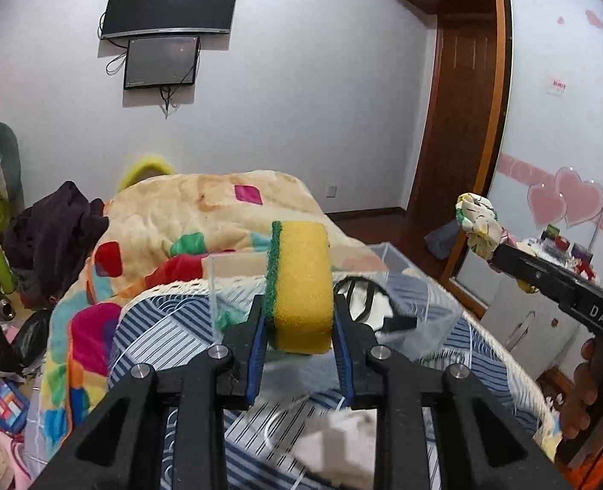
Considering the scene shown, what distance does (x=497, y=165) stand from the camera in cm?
99.6

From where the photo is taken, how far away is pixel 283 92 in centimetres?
139.9

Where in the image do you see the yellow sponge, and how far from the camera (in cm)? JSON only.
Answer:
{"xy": [301, 285], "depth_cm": 11.1}

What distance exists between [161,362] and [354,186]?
198.3 cm

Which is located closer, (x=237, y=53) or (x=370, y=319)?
(x=370, y=319)

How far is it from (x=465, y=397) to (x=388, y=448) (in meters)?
0.028

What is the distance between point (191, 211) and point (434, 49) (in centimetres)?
236.5

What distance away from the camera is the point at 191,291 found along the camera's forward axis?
0.338 m

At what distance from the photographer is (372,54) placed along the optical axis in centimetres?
149.1

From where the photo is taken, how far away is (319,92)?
4.912 feet

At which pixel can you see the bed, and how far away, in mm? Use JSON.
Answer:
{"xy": [164, 336], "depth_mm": 254}

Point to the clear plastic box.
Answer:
[390, 260]

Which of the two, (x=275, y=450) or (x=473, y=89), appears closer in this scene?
(x=275, y=450)

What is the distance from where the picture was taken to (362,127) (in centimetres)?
178.0

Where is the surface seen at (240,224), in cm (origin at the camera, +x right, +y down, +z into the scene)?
(-15.0, -5.0, 63.1)

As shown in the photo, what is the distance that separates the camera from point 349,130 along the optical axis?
5.741 ft

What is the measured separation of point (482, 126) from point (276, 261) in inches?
82.47

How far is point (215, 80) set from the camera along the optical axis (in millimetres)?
1185

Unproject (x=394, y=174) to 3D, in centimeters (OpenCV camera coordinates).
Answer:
(83.4, -62.2, 218.2)

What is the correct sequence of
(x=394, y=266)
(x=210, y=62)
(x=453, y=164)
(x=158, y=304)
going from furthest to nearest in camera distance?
(x=453, y=164) > (x=210, y=62) > (x=394, y=266) > (x=158, y=304)
